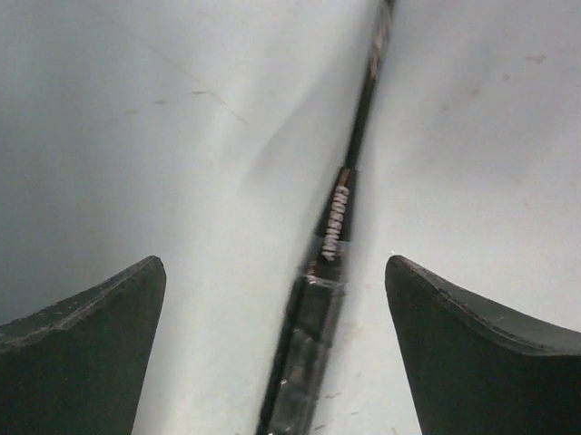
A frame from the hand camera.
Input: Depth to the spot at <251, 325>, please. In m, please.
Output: ~0.19 metres
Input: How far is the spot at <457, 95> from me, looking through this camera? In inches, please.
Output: ~7 inches
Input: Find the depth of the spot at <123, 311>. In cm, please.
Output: ~11 centimetres
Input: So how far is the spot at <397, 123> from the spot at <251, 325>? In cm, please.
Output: ~12 centimetres
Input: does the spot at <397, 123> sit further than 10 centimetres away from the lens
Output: yep
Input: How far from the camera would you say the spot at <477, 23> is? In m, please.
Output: ~0.18 metres
